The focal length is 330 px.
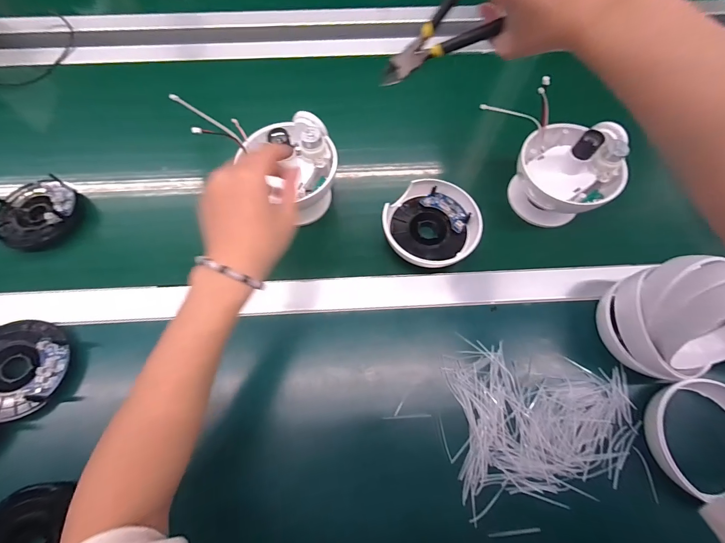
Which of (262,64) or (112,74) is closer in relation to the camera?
(112,74)

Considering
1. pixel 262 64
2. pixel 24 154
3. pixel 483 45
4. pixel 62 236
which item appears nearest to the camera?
pixel 483 45

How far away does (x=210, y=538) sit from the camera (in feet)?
1.169

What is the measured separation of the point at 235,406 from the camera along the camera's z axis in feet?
1.456

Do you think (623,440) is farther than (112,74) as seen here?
No

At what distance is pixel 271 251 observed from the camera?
25.2cm

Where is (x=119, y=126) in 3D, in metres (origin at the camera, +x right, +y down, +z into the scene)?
(-0.568, -0.339, 0.768)

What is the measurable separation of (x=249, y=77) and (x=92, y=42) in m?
0.374

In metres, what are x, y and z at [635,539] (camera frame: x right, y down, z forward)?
(0.262, 0.257, 0.317)

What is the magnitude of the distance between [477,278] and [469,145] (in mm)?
544

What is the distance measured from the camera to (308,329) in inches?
20.29

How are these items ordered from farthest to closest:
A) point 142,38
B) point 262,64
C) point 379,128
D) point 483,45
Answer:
1. point 379,128
2. point 262,64
3. point 142,38
4. point 483,45

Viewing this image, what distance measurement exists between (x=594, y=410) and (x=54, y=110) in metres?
1.066

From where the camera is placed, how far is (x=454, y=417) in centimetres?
35.5

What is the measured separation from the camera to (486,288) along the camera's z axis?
0.513 m

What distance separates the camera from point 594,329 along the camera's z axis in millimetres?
393

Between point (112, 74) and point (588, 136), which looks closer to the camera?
point (588, 136)

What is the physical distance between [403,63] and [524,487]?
42.5 centimetres

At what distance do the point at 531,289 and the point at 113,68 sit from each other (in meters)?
0.924

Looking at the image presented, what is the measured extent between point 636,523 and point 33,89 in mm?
1138

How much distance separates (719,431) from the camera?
367mm

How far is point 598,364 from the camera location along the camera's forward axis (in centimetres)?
37.9

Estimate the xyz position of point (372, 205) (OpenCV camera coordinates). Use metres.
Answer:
(0.015, -0.098, 0.490)
